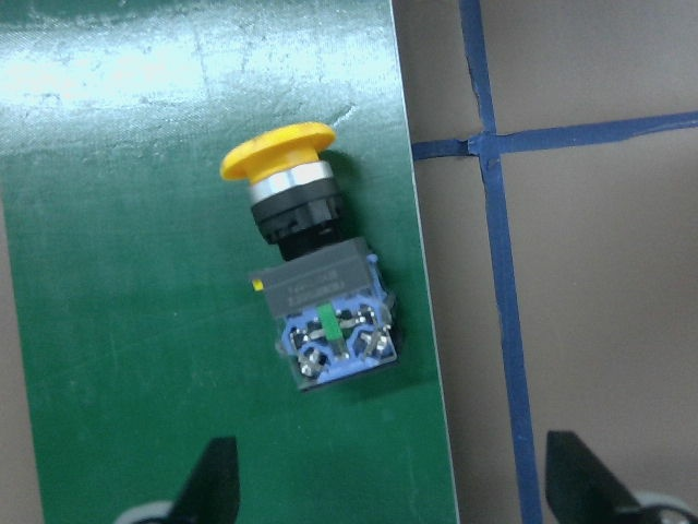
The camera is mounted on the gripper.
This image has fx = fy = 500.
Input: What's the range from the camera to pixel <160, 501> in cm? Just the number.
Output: 18.1
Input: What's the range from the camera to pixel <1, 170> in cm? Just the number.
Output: 18.4
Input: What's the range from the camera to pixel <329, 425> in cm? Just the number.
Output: 17.9
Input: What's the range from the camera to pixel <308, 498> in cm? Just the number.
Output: 17.9
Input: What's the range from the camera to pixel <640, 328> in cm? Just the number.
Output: 24.0
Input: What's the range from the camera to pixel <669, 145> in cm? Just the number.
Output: 24.0
